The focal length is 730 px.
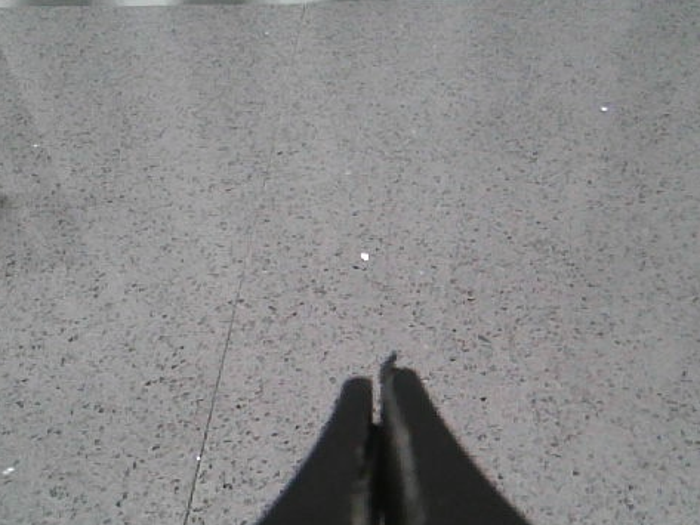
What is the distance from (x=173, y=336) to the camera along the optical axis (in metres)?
0.357

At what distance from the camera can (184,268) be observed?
1.279 feet

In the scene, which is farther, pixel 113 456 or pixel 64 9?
pixel 64 9

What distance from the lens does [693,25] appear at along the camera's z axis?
1.803 ft

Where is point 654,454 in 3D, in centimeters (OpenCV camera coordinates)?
(12.4, 7.8, 30.1)

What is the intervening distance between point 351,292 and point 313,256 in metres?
0.034

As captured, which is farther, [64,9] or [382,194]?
[64,9]

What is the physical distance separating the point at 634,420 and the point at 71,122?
1.292ft

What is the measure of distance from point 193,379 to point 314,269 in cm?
8.5

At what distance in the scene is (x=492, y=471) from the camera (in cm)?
29.9

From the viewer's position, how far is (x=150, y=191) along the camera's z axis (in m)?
0.438

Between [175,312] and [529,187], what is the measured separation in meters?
0.212

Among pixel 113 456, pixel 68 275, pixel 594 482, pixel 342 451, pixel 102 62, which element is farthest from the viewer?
pixel 102 62

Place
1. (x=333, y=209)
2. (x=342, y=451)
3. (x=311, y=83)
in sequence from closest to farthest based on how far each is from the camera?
(x=342, y=451) < (x=333, y=209) < (x=311, y=83)

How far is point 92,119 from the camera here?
497 millimetres

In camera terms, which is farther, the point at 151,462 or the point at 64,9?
the point at 64,9

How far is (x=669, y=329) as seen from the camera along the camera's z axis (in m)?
0.345

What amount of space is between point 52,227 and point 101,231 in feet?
0.095

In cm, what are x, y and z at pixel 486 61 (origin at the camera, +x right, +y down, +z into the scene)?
(10.0, -14.8, 52.7)

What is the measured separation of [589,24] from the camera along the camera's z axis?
0.560 meters

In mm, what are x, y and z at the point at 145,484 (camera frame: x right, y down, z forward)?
(-82, 90, 304)

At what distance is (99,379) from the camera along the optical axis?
1.122 ft

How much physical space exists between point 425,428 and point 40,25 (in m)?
0.605
